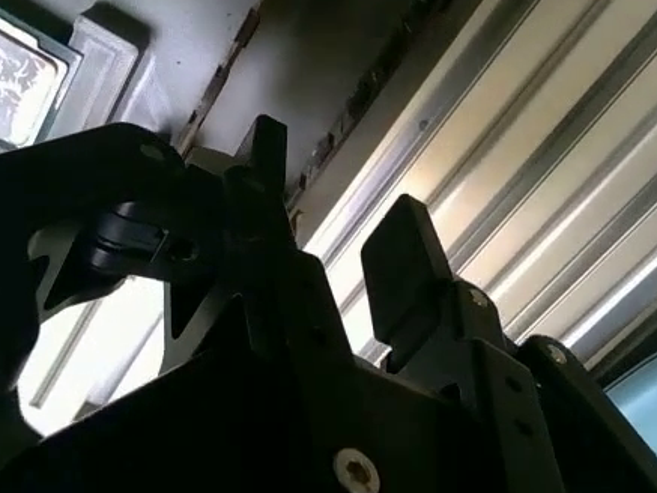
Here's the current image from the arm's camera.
How far away from the viewer does pixel (340,212) sit?
About 20.0 centimetres from the camera.
Depth estimate for pixel (319,340), please.
8.1 centimetres, roughly.
Work out how far pixel (391,277) is from pixel (277,226).
I'd say 4.0 centimetres.
How much greater is the camera distance to pixel (433,2) than to pixel (277,226)?
Roughly 3.5 centimetres.
